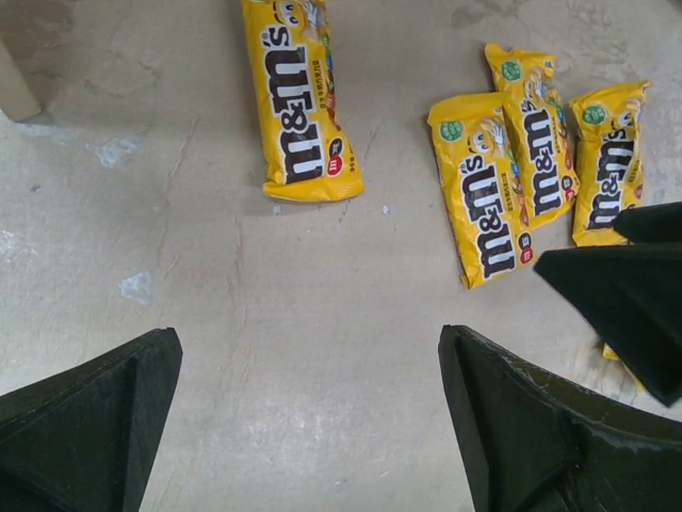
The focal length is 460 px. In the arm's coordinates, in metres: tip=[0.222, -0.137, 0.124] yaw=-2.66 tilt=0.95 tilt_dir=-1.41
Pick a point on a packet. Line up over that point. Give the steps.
Packet: pixel (467, 120)
Going straight down, the gripper lands at: (236, 315)
Gap right in the picture: about 0.141 m
Gap up in the picture: about 0.123 m
Picture right, in the arm's axes = (cos(yaw), sin(yaw)) = (cos(-2.66), sin(-2.66)) = (-0.886, -0.463)
Picture up, in the arm's axes = (-sin(yaw), cos(yaw)) = (0.463, -0.886)
Move = gap right * picture right + gap up * picture up = 0.141 * (-0.886, -0.463) + 0.123 * (0.463, -0.886) = (-0.068, -0.174) m
New position = tip + move = (0.222, -0.137) + (-0.068, -0.174) = (0.154, -0.311) m
Length of the move = sqrt((-0.068)^2 + (-0.174)^2) = 0.187 m
Lined up to begin with (within 0.02 m)? 0.187 >= 0.02, so no
